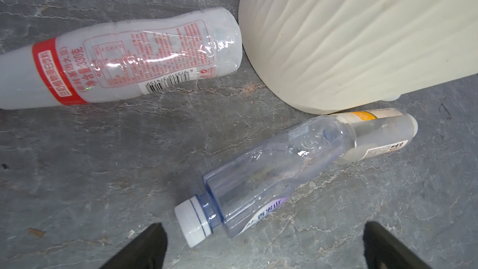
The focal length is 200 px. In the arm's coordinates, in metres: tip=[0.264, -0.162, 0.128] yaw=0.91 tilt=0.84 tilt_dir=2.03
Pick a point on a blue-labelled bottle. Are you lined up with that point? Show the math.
Blue-labelled bottle: at (249, 185)
Where the gripper would land, going straight down: (221, 217)
Error right in the image ≈ 0.022 m
Error up in the image ≈ 0.021 m
Image right, in the arm's axes = (cos(yaw), sin(yaw)) = (cos(0.91), sin(0.91)) = (0.614, 0.790)
Image up, in the arm's axes = (-sin(yaw), cos(yaw)) = (-0.790, 0.614)
Move = error right · image right + error up · image up = 0.022 · (0.614, 0.790) + 0.021 · (-0.790, 0.614) = (-0.003, 0.030) m
Goal = tip + move = (0.264, -0.162) + (-0.003, 0.030) = (0.261, -0.132) m
Distance to move = √((-0.003)² + 0.030²) = 0.030 m
Lined up (within 0.02 m)? 0.030 ≥ 0.02, so no
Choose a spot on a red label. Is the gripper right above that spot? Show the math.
Red label: at (52, 74)
Where the gripper would land, going straight down: (221, 217)
Error right in the image ≈ -0.116 m
Error up in the image ≈ 0.089 m
Image right, in the arm's axes = (cos(yaw), sin(yaw)) = (cos(0.91), sin(0.91)) = (0.614, 0.790)
Image up, in the arm's axes = (-sin(yaw), cos(yaw)) = (-0.790, 0.614)
Move = error right · image right + error up · image up = -0.116 · (0.614, 0.790) + 0.089 · (-0.790, 0.614) = (-0.142, -0.037) m
Goal = tip + move = (0.264, -0.162) + (-0.142, -0.037) = (0.122, -0.199) m
Distance to move = √((-0.142)² + (-0.037)²) = 0.147 m
Lined up (within 0.02 m)? 0.147 ≥ 0.02, so no
